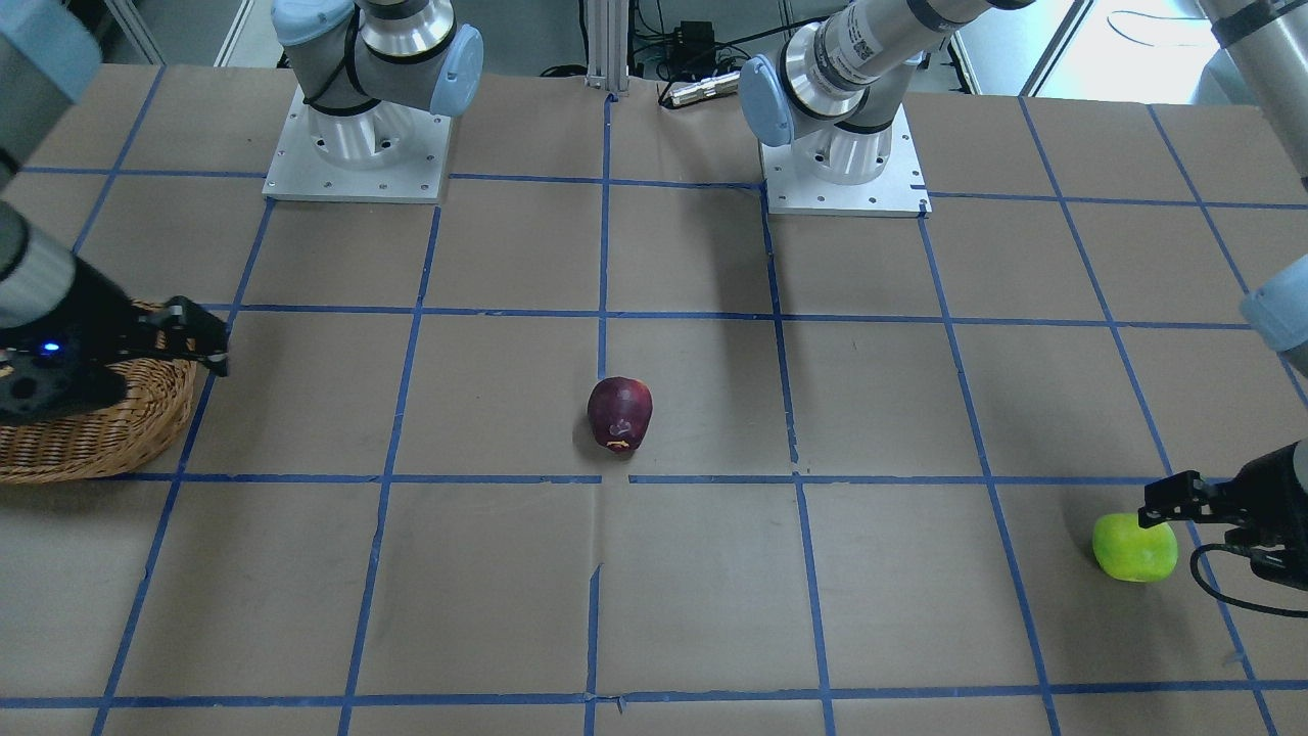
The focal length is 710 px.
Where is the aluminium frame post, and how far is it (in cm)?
(606, 20), 108.9 cm
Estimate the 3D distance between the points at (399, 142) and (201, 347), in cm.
56.3
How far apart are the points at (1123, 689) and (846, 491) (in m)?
0.349
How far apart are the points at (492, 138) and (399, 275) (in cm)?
29.4
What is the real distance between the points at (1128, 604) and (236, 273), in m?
1.197
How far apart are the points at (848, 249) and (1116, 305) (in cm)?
39.0
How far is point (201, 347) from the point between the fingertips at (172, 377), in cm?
8.8
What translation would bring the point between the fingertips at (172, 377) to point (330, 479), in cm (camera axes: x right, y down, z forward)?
6.6, 12.1, 17.6
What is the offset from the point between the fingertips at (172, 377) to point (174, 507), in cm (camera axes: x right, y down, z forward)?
-10.0, 14.9, 15.0
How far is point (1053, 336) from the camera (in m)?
0.991
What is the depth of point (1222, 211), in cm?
112.2
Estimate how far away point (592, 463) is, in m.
0.860
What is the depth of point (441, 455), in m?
0.863
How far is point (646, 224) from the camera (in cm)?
105.4
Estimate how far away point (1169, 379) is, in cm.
96.1
